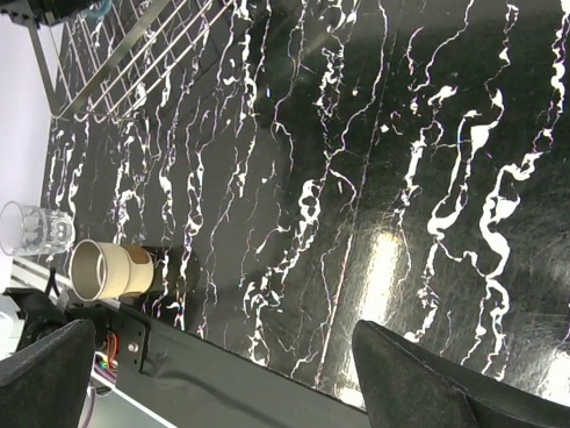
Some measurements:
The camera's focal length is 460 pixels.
Query: Is the beige cup too wide to grasp if the fingers open to 50 mm? (Y/N)
Result: Y
Query: Toward the beige cup, does the dish rack at (123, 44) need to move up or down in the image?
Result: down
Query: what sideways direction should the beige cup move in to be centred in the image horizontally?
Result: right
Query: Please say which way the dish rack at (123, 44) must be moved horizontally for it to be centred in this photo.
Result: right
